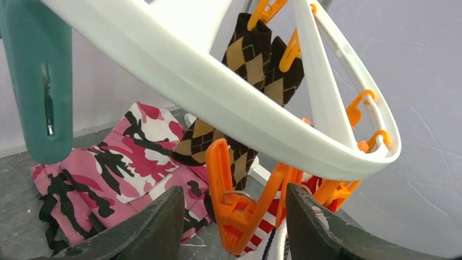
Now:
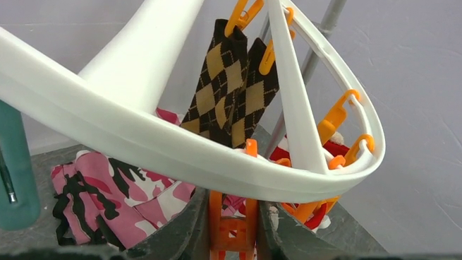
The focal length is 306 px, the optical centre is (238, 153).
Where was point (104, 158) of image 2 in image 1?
[90, 155]
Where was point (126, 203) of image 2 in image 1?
[119, 199]
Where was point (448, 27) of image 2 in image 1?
[416, 21]
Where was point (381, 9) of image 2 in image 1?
[355, 4]
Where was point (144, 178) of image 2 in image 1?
[133, 174]
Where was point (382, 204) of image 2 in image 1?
[359, 187]
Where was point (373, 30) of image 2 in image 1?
[348, 23]
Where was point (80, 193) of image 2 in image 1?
[68, 193]
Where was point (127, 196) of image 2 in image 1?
[118, 192]
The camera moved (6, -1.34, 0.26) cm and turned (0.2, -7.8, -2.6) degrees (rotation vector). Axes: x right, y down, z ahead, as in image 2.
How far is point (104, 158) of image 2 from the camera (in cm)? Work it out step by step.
Same point in image 1: (90, 155)
Lens distortion: small
Without the rotation = (90, 155) rotated by (-0.2, 7.8, 2.6) degrees = (139, 150)
Parallax in x = 139 − 104 = 35 px
Pixels from centre = 139 − 238 = -99 px
Depth = (focal length × move right − pixels from centre × move ahead) ÷ parallax = (306 × 6 − (-99) × 0.26) ÷ 35 = (1836 − (-25.74)) ÷ 35 = 1861.74 ÷ 35 = 53.2 cm
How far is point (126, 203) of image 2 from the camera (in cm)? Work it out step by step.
Same point in image 1: (119, 199)
Lens distortion: small
Without the rotation = (119, 199) rotated by (-0.2, 7.8, 2.6) degrees = (163, 194)
Parallax in x = 163 − 126 = 37 px
Pixels from centre = 163 − 238 = -75 px
Depth = (focal length × move right − pixels from centre × move ahead) ÷ parallax = (306 × 6 − (-75) × 0.26) ÷ 37 = (1836 − (-19.5)) ÷ 37 = 1855.5 ÷ 37 = 50.1 cm
